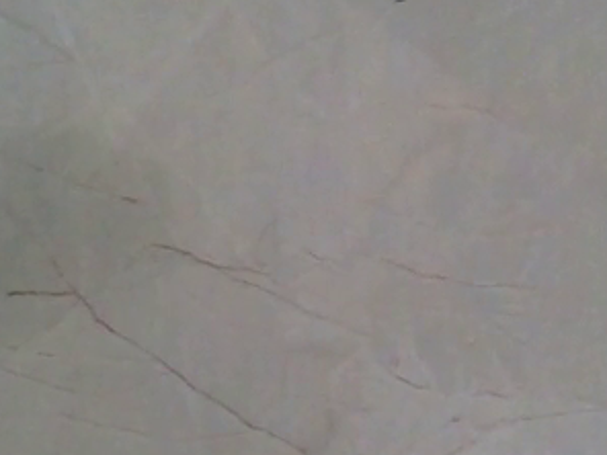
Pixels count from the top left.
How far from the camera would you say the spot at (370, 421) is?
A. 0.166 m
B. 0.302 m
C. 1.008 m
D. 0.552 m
A
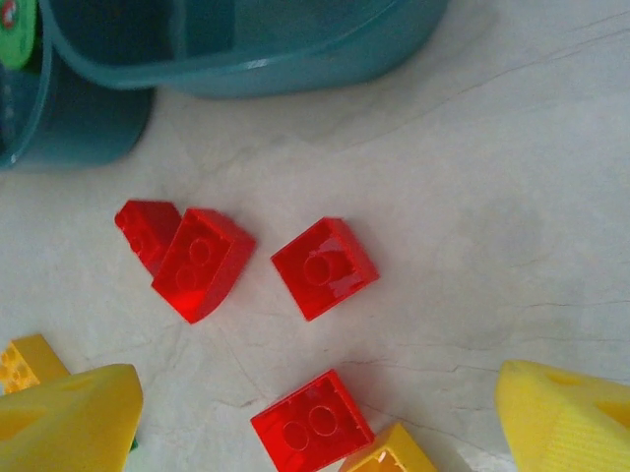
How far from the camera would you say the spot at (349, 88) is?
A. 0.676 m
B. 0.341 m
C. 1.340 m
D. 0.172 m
D
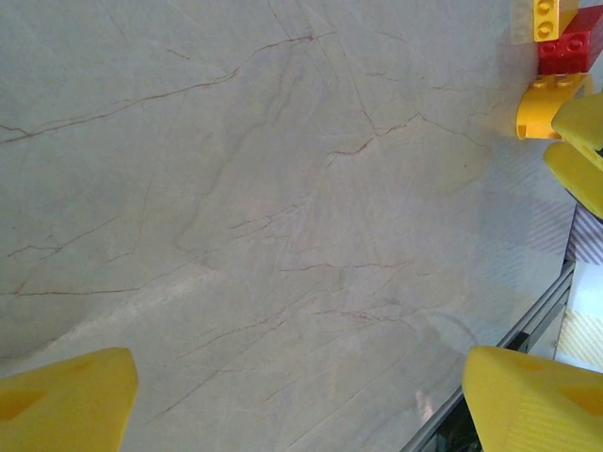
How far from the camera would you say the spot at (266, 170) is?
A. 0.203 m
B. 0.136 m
B
